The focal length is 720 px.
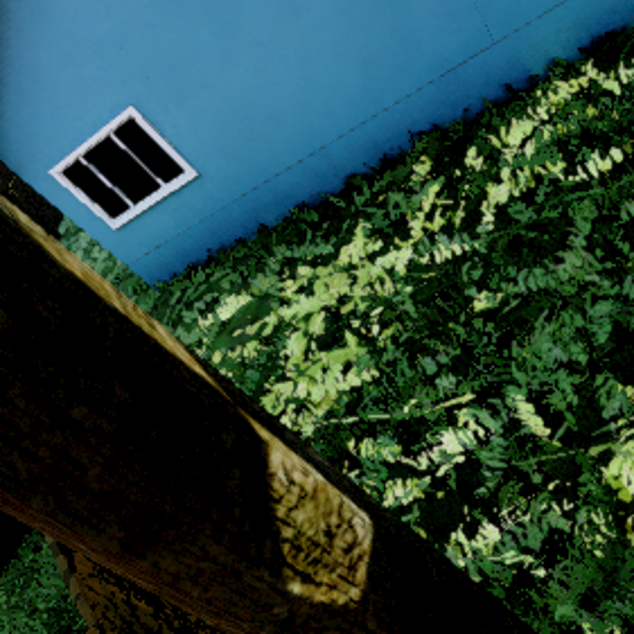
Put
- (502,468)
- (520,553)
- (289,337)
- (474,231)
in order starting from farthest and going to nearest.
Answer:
(289,337) > (474,231) > (502,468) > (520,553)

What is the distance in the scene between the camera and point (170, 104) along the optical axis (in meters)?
11.0

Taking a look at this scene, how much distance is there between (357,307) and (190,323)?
3544mm

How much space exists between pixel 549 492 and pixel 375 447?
2184 mm

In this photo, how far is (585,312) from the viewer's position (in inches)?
312

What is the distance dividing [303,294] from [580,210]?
3.84 meters

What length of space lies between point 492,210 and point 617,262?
67.4 inches

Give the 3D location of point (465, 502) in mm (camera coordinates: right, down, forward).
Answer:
(1498, 1897, 7208)

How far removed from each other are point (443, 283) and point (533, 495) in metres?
3.44

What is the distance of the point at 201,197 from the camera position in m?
12.2

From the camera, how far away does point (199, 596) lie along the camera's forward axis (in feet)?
4.10

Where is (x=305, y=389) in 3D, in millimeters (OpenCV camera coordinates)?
(-160, 972, 9267)

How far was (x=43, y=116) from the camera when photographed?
36.9 ft

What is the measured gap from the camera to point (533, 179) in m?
9.71

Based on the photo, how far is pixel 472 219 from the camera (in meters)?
9.75

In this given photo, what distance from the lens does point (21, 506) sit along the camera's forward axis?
1.08 metres

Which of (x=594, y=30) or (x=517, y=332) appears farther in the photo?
(x=594, y=30)

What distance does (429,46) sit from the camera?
10191 mm

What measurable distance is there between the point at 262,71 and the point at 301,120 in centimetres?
88

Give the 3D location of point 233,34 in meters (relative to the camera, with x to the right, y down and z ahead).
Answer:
(-1.13, -3.51, 10.22)

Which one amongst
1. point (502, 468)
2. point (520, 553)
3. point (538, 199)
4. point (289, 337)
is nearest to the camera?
point (520, 553)

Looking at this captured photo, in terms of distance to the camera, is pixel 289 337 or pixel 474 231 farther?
pixel 289 337

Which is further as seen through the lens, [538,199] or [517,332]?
[538,199]
